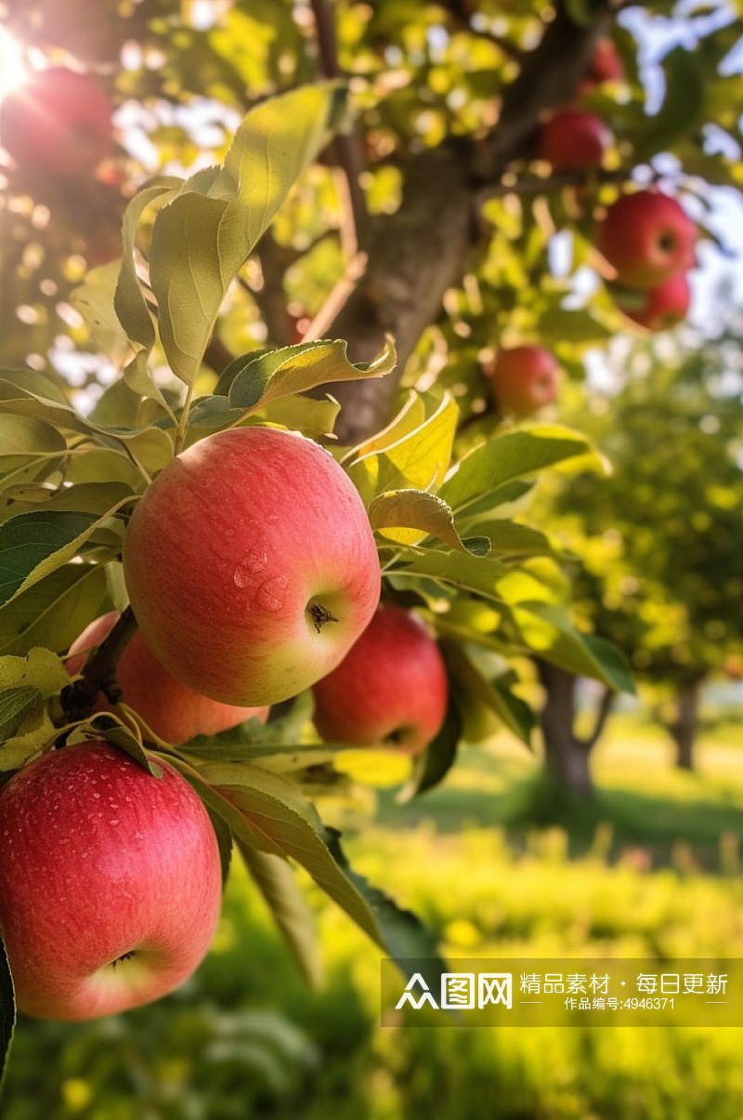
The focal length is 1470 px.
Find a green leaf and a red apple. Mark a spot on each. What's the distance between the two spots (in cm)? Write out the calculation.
Green leaf: at (230, 215), depth ≈ 41.2 cm
Red apple: at (252, 566), depth ≈ 40.4 cm
Gap in the image plane ≈ 9.8 cm
Depth gap = 41.2 - 40.4 = 0.8 cm
Straight-line distance = sqrt(gap in the image plane^2 + depth gap^2) = sqrt(9.8^2 + 0.8^2) = 9.8 cm
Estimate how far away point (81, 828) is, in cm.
40.8
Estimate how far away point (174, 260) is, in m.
0.413
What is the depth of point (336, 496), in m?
0.409
